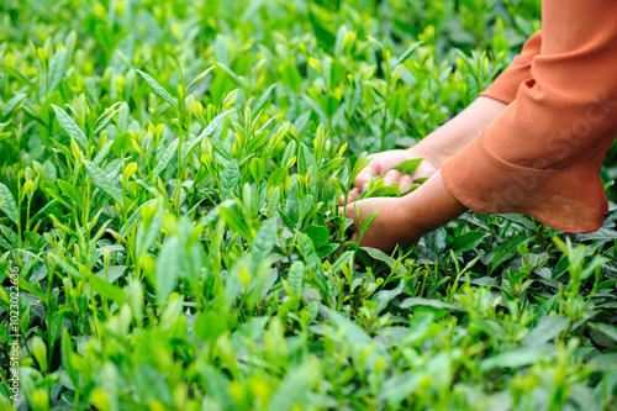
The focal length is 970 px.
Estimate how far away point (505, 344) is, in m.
1.083
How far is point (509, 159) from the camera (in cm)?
120.0
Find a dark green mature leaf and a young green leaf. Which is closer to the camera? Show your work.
Dark green mature leaf: pixel (430, 304), depth ~ 114.5 cm
Young green leaf: pixel (70, 127), depth ~ 129.4 cm
Comparison: 114.5 < 129.4
Closer to the camera: dark green mature leaf
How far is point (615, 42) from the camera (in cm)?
113.9
